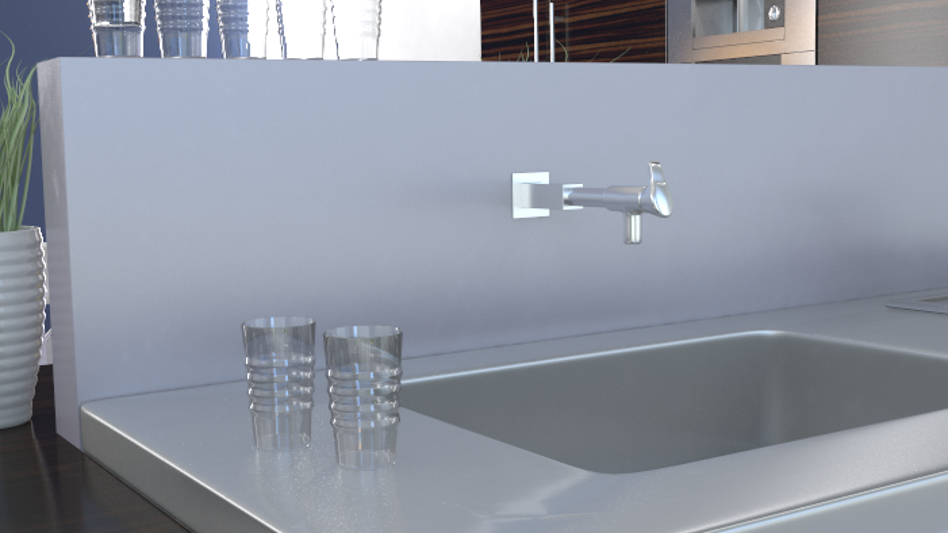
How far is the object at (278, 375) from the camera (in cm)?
114.3
